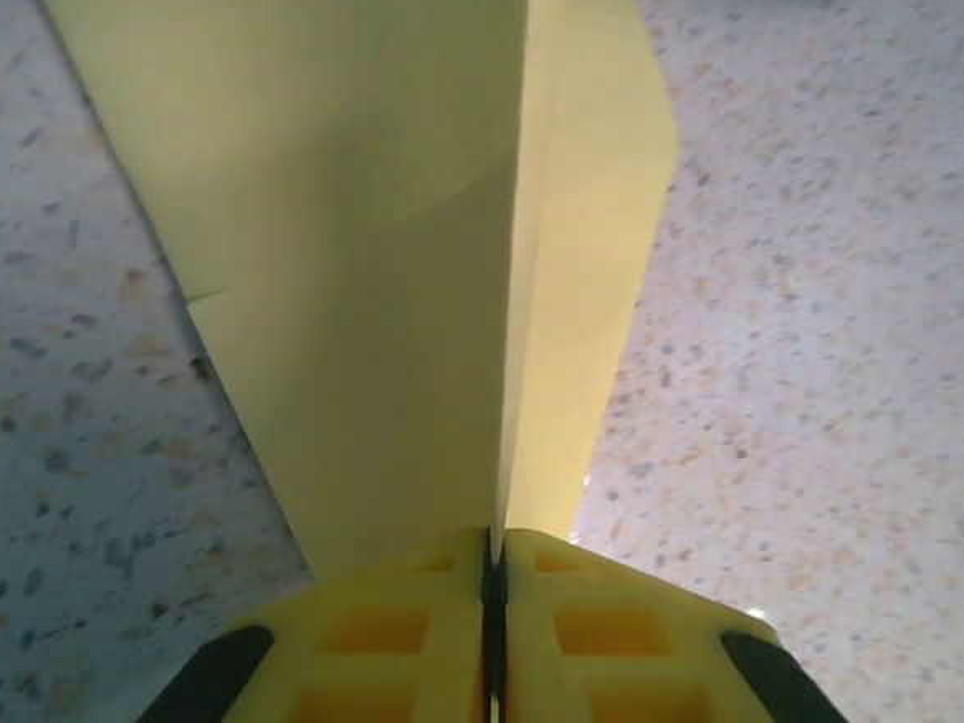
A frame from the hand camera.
left-right and up-down from the tool axis to the paper at pixel (351, 134): 0.9 inches to the left; 2.1 inches up
the paper at pixel (351, 134) depth (from camera): 4.0 inches
